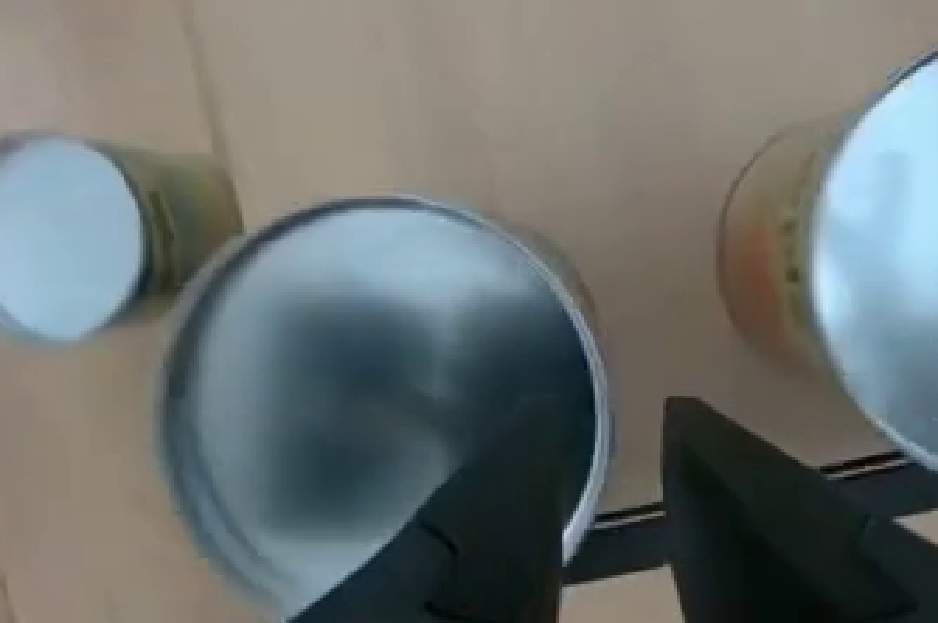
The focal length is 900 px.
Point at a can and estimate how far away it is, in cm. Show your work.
Location: (88, 223)
Edge pixels: (72, 340), (104, 143)
Apparent size = √((104 − 72)² + (340 − 143)²) = 200 px
True size ≈ 6.3 cm
Depth = focal length × true size / apparent size = 900 × 6.3 / 200 = 28.4 cm
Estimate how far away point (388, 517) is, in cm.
12.7
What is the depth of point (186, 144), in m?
0.379
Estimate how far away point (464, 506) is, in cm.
7.4
